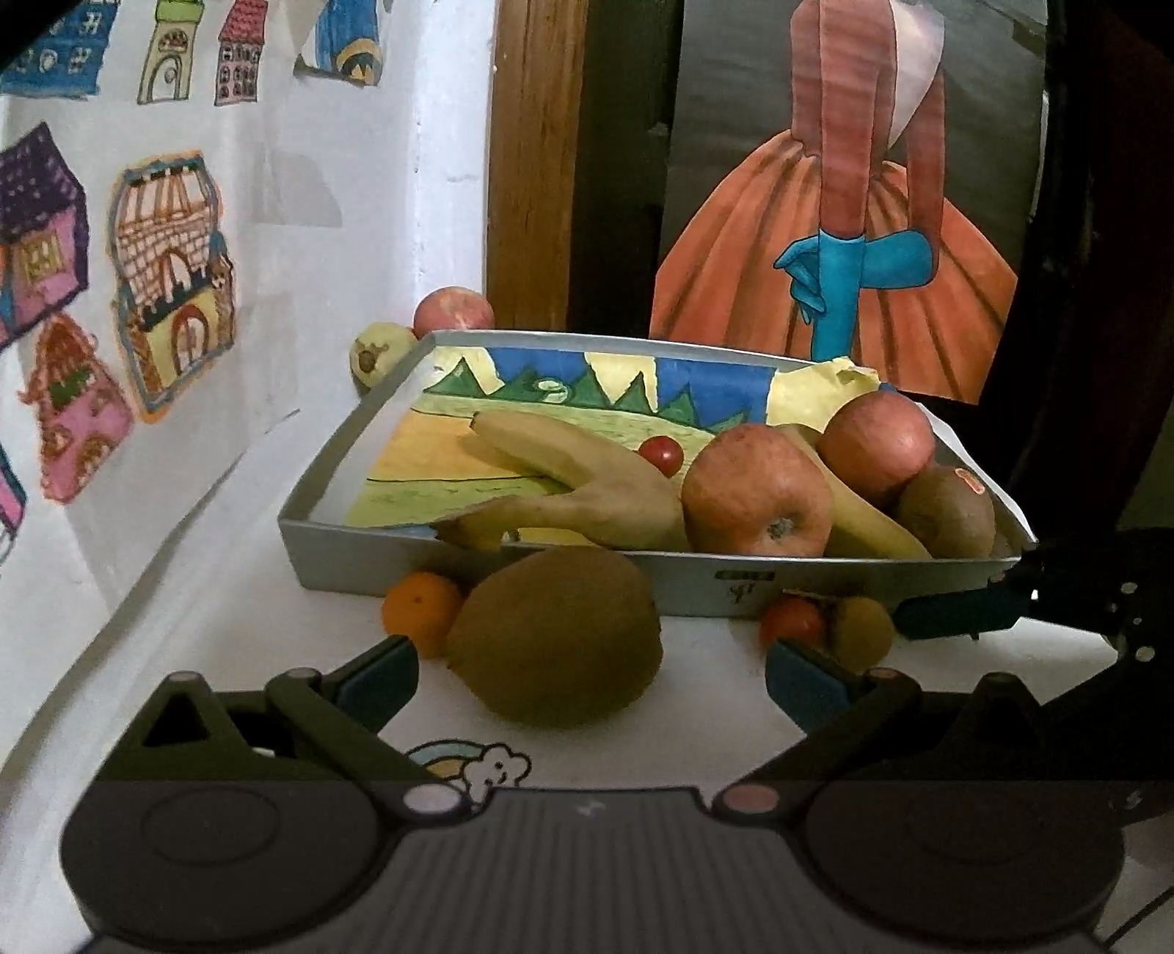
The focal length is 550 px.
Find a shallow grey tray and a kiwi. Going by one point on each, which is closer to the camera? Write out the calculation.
Shallow grey tray: pixel (332, 558), depth ≈ 19.4 cm
Kiwi: pixel (556, 641), depth ≈ 14.9 cm
Depths: 14.9 < 19.4
Closer to the camera: kiwi
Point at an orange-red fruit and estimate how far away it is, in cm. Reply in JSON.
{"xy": [878, 442], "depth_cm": 24.3}
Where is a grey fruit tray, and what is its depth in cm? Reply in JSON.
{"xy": [654, 385], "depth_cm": 39.4}
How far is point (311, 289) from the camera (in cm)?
27.7
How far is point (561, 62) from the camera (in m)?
0.34
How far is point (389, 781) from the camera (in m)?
0.06
